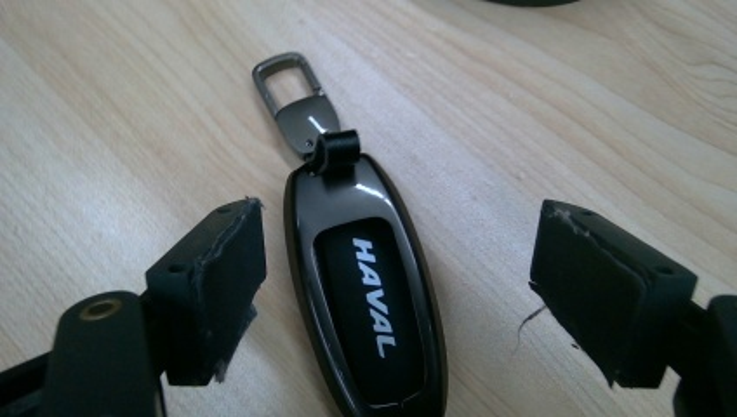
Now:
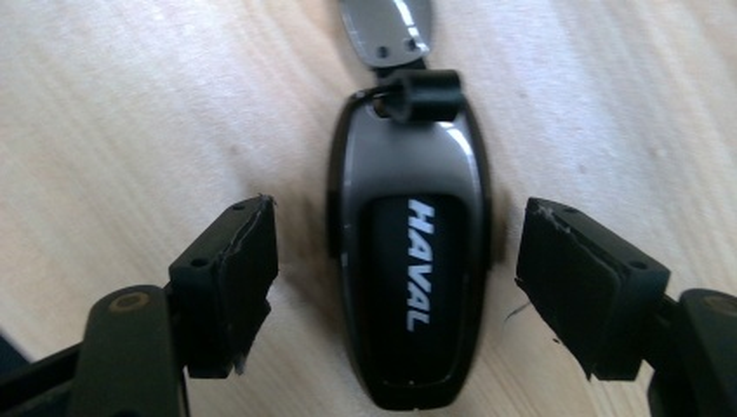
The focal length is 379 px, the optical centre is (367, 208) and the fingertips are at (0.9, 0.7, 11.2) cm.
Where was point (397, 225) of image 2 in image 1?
[346, 259]
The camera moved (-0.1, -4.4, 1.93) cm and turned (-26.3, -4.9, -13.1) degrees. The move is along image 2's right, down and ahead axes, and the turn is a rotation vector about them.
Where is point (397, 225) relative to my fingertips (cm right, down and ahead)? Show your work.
In image 1: (346, 259)
Lens distortion: small
Corrected for the turn = (346, 259) rotated by (26.3, 4.9, 13.1) degrees = (388, 79)
Parallax in y = 79 − 225 = -146 px
Pixels from centre = 79 − 208 = -129 px
Depth = (focal length × move down − pixels from centre × move ahead) / parallax = (379 × (-4.4) − (-129) × 1.93) / (-146) = (-1667.6 − (-248.97)) / (-146) = -1418.63 / (-146) = 9.7 cm
Right of the camera = (x − centre x) × depth / focal length = (397 − 367) × 9.7 / 379 = 0.8 cm
Down from the camera = (y − centre y) × depth / focal length = (225 − 208) × 9.7 / 379 = 0.4 cm
From the fingertips = (right, down, depth) − fingertips = (0.8, 0.4, 9.7) − (0.9, 0.7, 11.2) = (-0.1, -0.3, -1.5) cm
Would the fingertips close on that exact spot? yes
